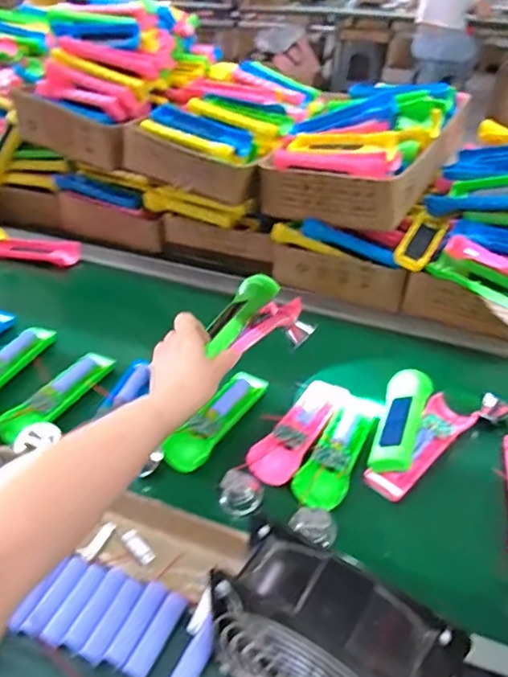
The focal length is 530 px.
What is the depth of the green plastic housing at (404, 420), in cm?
59.2
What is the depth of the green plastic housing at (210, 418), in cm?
61.0
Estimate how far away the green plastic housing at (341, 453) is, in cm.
57.4
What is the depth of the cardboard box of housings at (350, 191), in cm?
83.9
